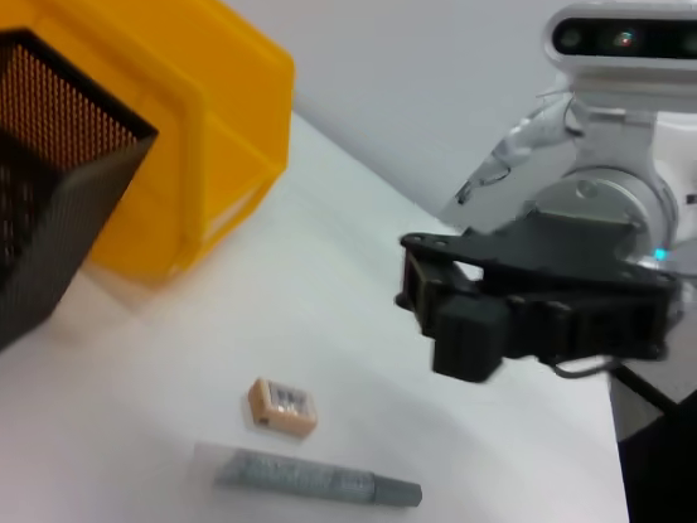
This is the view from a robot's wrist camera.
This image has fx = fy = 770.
The real width of the small tan eraser is roughly 0.022 m.
The estimated length of the small tan eraser is 0.036 m.
